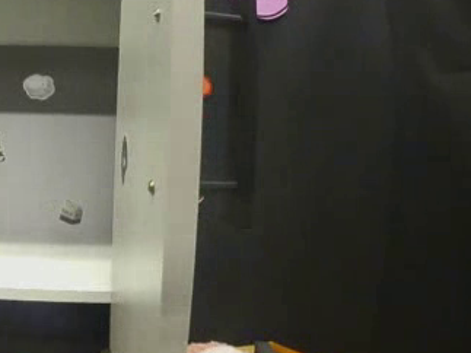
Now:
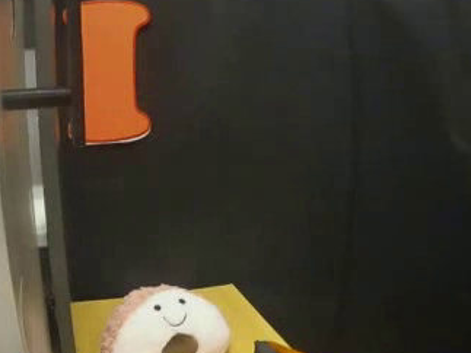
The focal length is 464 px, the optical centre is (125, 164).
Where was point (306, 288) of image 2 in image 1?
[337, 349]
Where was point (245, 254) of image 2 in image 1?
[286, 317]
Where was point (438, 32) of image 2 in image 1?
out of view
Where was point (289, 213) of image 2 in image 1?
[327, 278]
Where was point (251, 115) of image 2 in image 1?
[300, 185]
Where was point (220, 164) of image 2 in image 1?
[268, 229]
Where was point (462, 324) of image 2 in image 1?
out of view
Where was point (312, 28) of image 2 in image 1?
[360, 103]
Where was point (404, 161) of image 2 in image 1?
[438, 230]
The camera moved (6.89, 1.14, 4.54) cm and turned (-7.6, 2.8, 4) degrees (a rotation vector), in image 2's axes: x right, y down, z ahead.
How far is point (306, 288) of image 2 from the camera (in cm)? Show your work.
In image 1: (337, 349)
Lens distortion: too large to triangulate
Depth by eye: about 101.7 cm
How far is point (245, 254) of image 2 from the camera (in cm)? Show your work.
In image 1: (286, 317)
Lens distortion: too large to triangulate
Depth by eye: about 97.6 cm
